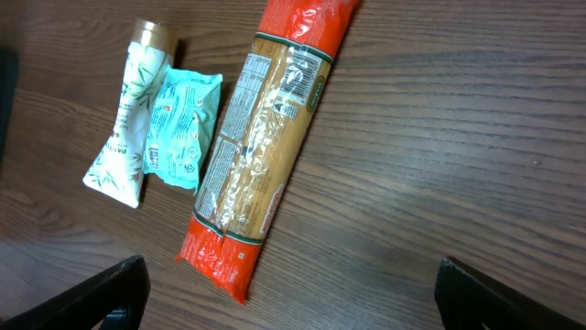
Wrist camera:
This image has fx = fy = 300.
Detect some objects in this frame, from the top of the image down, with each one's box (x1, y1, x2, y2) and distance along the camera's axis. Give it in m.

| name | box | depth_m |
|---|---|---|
| spaghetti pasta package | [178, 0, 358, 303] | 0.263 |
| light blue packet | [143, 70, 222, 192] | 0.317 |

